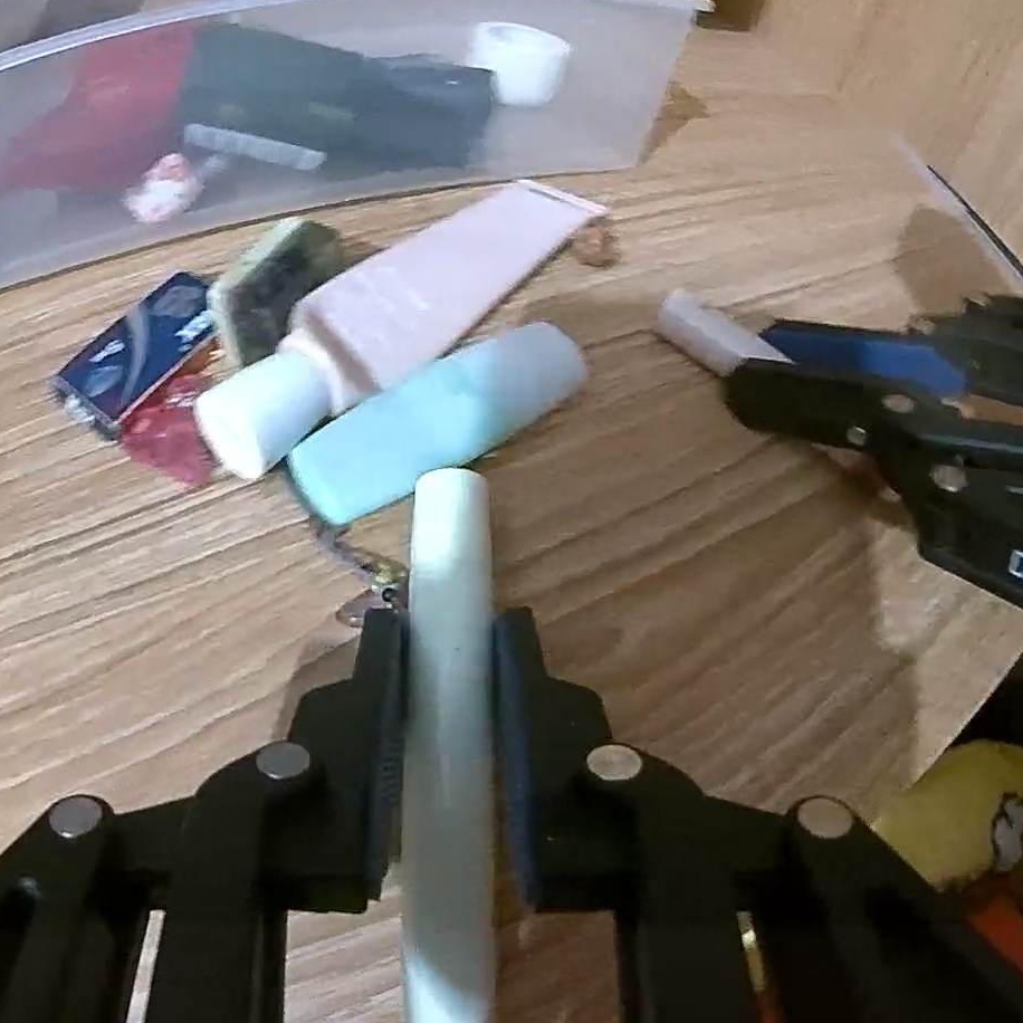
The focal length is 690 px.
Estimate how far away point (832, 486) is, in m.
0.164
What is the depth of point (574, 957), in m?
0.100
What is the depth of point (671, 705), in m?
0.129
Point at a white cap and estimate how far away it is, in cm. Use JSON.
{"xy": [257, 414], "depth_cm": 13.5}
